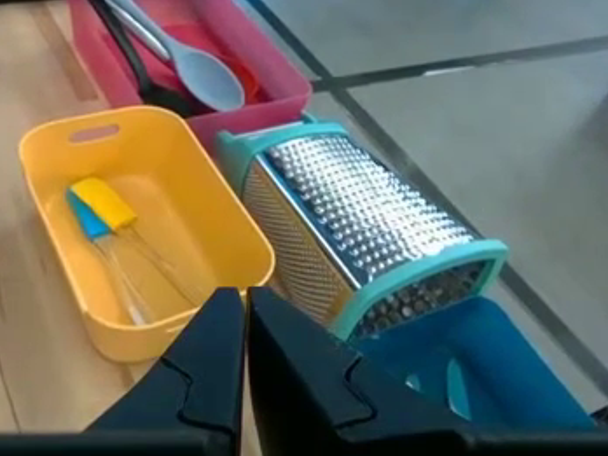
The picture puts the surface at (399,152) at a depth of 217 centimeters.
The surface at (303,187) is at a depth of 47 centimeters.
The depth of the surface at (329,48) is 251 centimeters.
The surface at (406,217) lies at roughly 45 centimeters from the camera.
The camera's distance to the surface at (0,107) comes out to 54 centimeters.
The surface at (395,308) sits 44 centimeters from the camera.
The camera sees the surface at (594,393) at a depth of 172 centimeters.
